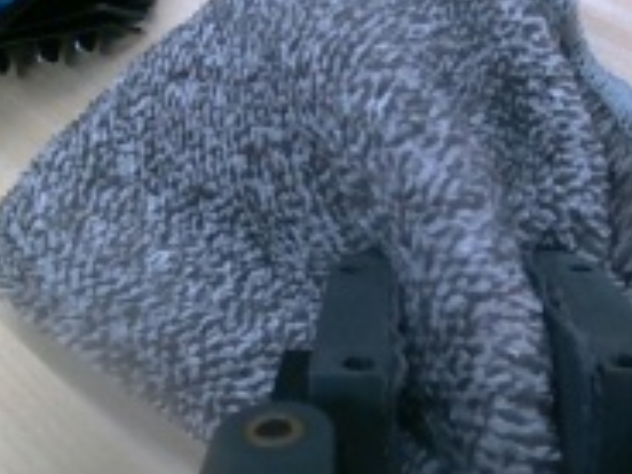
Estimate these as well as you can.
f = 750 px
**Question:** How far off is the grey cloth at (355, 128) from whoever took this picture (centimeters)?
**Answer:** Around 10.0 centimeters.

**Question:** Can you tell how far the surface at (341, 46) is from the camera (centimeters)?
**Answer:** Around 10.8 centimeters.

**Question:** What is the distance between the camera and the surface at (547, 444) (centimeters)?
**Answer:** Around 7.5 centimeters.

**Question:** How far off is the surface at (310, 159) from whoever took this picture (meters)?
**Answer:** Around 0.103 meters.

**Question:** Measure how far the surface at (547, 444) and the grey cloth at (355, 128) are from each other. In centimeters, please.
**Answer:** Around 4.7 centimeters.

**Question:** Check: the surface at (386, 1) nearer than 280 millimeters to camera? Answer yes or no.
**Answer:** Yes.

